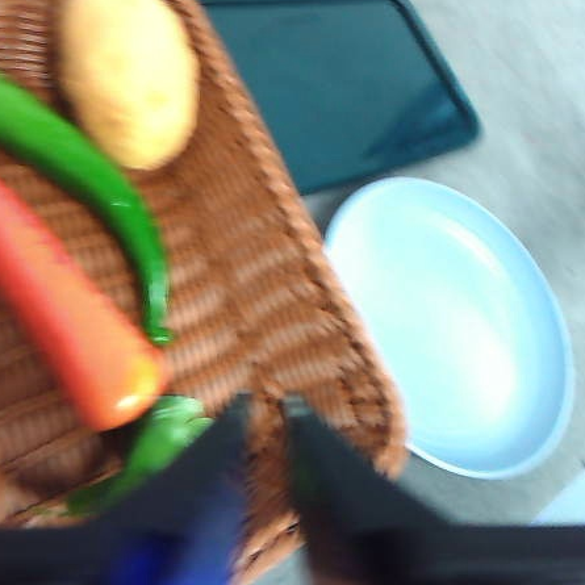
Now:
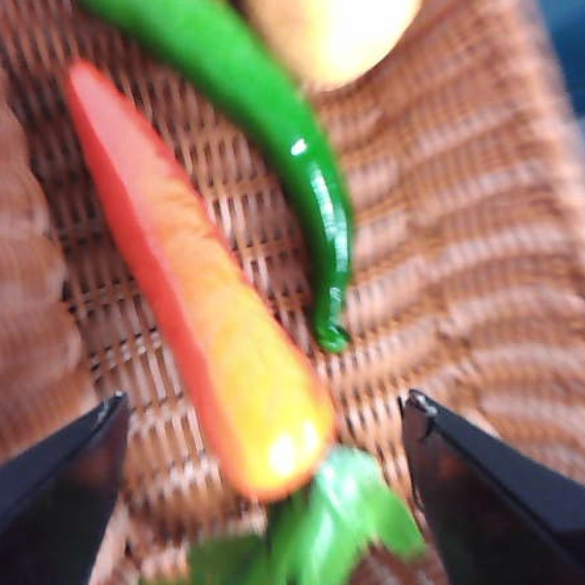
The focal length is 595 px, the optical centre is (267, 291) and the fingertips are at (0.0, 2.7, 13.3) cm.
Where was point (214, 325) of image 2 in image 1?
[75, 317]
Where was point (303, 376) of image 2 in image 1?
[142, 343]
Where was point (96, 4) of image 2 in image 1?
out of view
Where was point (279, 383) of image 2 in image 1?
[126, 350]
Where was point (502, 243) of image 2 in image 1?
[265, 261]
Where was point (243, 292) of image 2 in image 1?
[95, 296]
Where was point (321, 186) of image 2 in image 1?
[142, 230]
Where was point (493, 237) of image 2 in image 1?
[260, 258]
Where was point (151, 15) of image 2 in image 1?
[8, 125]
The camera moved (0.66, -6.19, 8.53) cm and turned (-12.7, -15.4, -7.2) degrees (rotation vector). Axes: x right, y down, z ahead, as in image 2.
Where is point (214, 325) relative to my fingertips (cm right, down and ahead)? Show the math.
In image 1: (75, 317)
Lens distortion: small
With the camera's turn undone = (75, 317) rotated by (12.7, 15.4, 7.2) degrees = (246, 172)
Disparity in y = 172 - 325 = -153 px
Pixels from centre = 172 - 291 = -119 px
Depth = (focal length × move down - pixels from centre × move ahead) / disparity = (595 × (-6.19) - (-119) × 8.53) / (-153) = (-3683.05 - (-1015.07)) / (-153) = -2667.98 / (-153) = 17.4 cm
Right of the camera = (x - centre x) × depth / focal length = (214 - 267) × 17.4 / 595 = -1.5 cm
Down from the camera = (y - centre y) × depth / focal length = (325 - 291) × 17.4 / 595 = 1.0 cm
From the fingertips = (right, down, depth) - fingertips = (-1.5, 1.0, 17.4) - (0.0, 2.7, 13.3) = (-1.5, -1.7, 4.1) cm
Is that point where the fingertips would close? no
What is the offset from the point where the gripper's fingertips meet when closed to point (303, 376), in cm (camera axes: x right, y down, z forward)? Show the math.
In image 1: (142, 343)
Lens distortion: small
With the camera's turn undone = (142, 343) rotated by (12.7, 15.4, 7.2) degrees = (307, 204)
Disparity in y = 204 - 376 = -172 px
Pixels from centre = 204 - 291 = -87 px
Depth = (focal length × move down - pixels from centre × move ahead) / disparity = (595 × (-6.19) - (-87) × 8.53) / (-172) = (-3683.05 - (-742.11)) / (-172) = -2940.94 / (-172) = 17.1 cm
Right of the camera = (x - centre x) × depth / focal length = (303 - 267) × 17.1 / 595 = 1.0 cm
Down from the camera = (y - centre y) × depth / focal length = (376 - 291) × 17.1 / 595 = 2.4 cm
From the fingertips = (right, down, depth) - fingertips = (1.0, 2.4, 17.1) - (0.0, 2.7, 13.3) = (1.0, -0.3, 3.8) cm
Is that point where the fingertips would close? no
